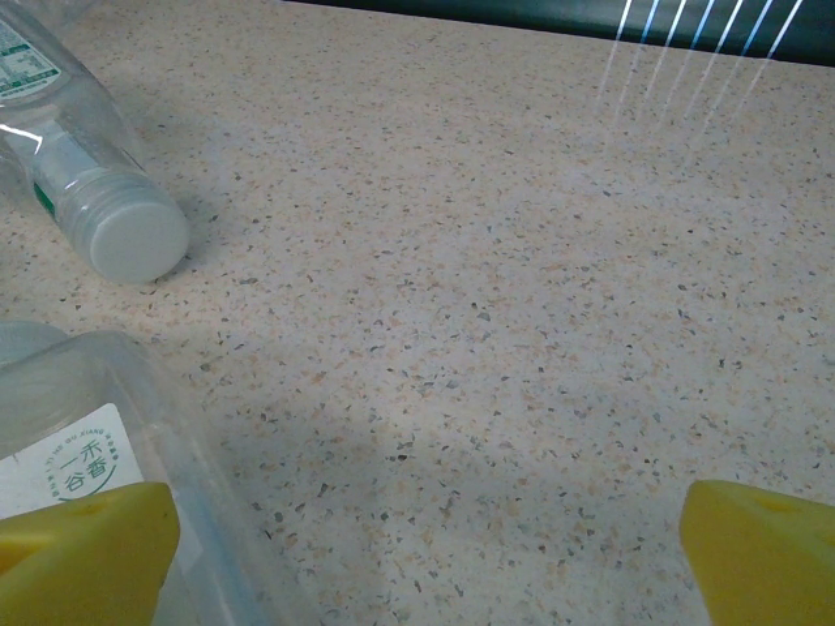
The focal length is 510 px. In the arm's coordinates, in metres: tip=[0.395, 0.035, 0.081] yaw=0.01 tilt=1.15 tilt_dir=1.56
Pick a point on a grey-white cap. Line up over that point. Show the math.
Grey-white cap: at (91, 209)
Spot straight below the gripper: (415, 592)
Offset right in the picture: about -0.121 m
Offset up in the picture: about 0.116 m
Picture right, in the arm's axes = (cos(yaw), sin(yaw)) = (cos(0.01), sin(0.01)) = (1.000, 0.010)
Picture up, in the arm's axes = (-sin(yaw), cos(yaw)) = (-0.010, 1.000)
Move = offset right * picture right + offset up * picture up = -0.121 * (1.000, 0.010) + 0.116 * (-0.010, 1.000) = (-0.122, 0.115) m
Goal = tip + move = (0.395, 0.035) + (-0.122, 0.115) = (0.273, 0.150) m
Length of the move = sqrt((-0.122)^2 + 0.115^2) = 0.168 m
Lined up to begin with (within 0.02 m)? 0.168 >= 0.02, so no
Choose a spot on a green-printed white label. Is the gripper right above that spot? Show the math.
Green-printed white label: at (91, 437)
Spot straight below the gripper: (415, 592)
Offset right in the picture: about -0.078 m
Offset up in the picture: about 0.021 m
Picture right, in the arm's axes = (cos(yaw), sin(yaw)) = (cos(0.01), sin(0.01)) = (1.000, 0.010)
Picture up, in the arm's axes = (-sin(yaw), cos(yaw)) = (-0.010, 1.000)
Move = offset right * picture right + offset up * picture up = -0.078 * (1.000, 0.010) + 0.021 * (-0.010, 1.000) = (-0.078, 0.020) m
Goal = tip + move = (0.395, 0.035) + (-0.078, 0.020) = (0.317, 0.055) m
Length of the move = sqrt((-0.078)^2 + 0.020^2) = 0.081 m
Lined up (within 0.02 m)? 0.081 >= 0.02, so no
